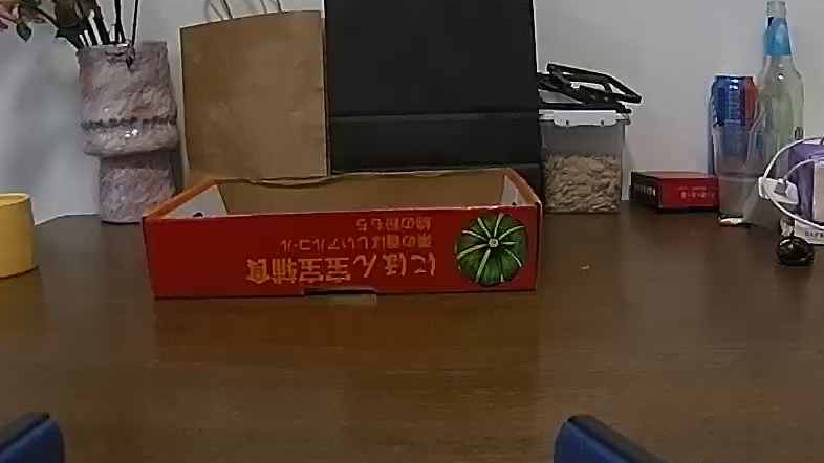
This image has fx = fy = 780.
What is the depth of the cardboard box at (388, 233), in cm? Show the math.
True size ≈ 32.6 cm
Edge pixels: (144, 243), (538, 228)
Size in pixels = √((538 - 144)² + (243 - 228)²) = 394 px
Depth = focal length × true size / size in pixels = 780 × 32.6 / 394 = 64.5 cm
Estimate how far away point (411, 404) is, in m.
0.427
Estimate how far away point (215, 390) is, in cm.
46.6
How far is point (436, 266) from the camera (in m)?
0.621
